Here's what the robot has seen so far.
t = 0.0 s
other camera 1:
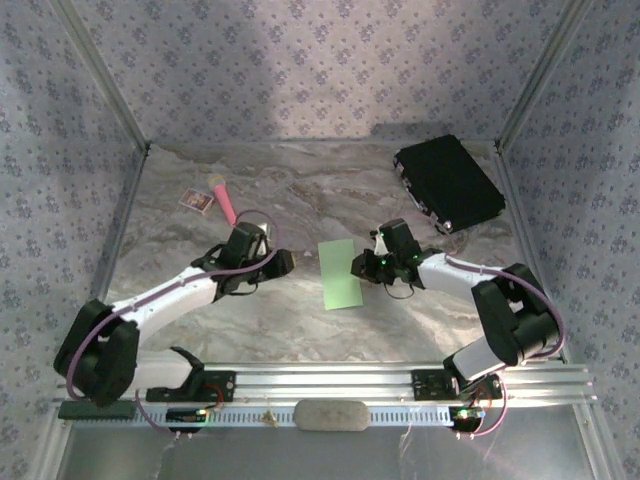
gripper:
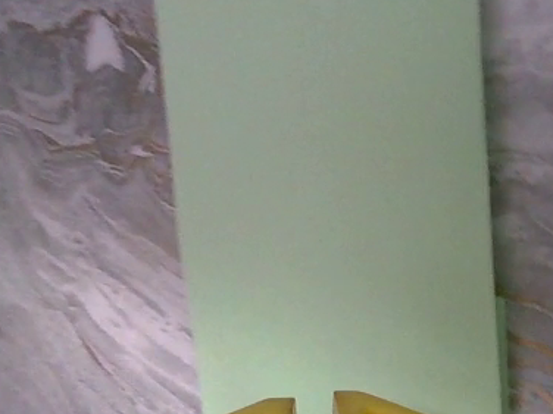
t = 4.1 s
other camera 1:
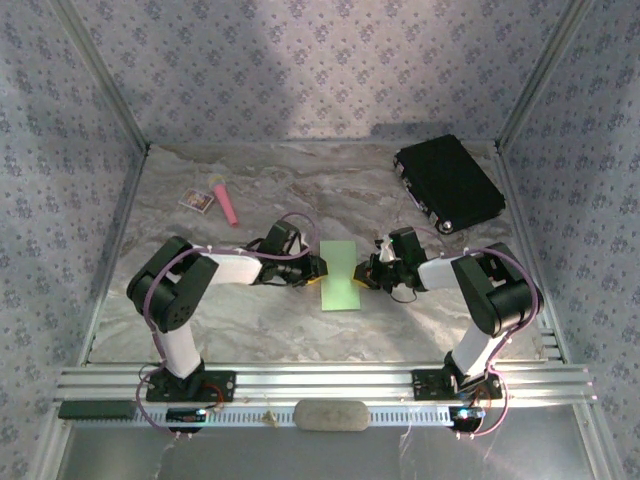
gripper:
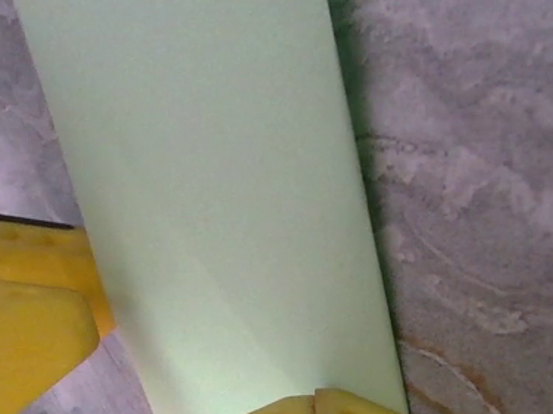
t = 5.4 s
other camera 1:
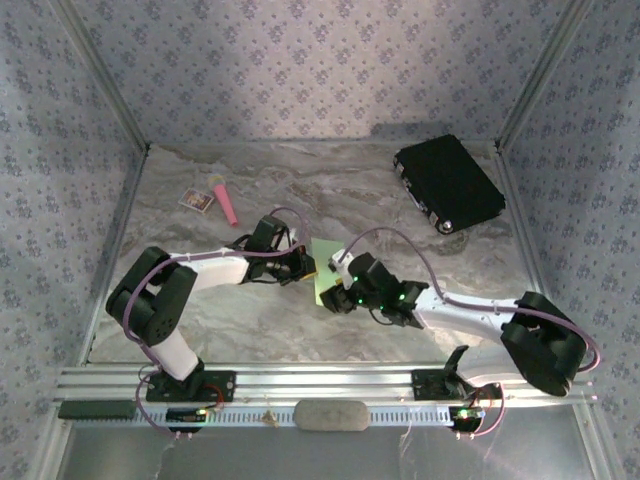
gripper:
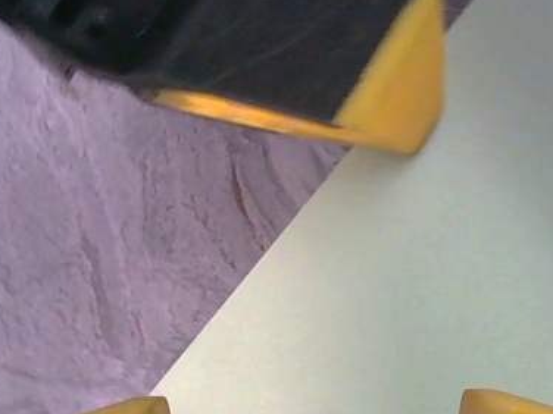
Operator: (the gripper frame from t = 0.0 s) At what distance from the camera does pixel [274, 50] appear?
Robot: 137 millimeters, roughly.
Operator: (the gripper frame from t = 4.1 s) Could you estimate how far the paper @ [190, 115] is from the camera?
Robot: Around 94 millimeters.
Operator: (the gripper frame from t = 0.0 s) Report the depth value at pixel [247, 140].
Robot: Roughly 148 millimeters from the viewpoint.
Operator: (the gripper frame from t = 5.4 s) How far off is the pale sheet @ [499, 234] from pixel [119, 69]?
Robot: 113 millimeters or so.
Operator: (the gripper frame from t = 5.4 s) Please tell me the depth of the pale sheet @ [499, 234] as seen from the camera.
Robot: Approximately 159 millimeters.
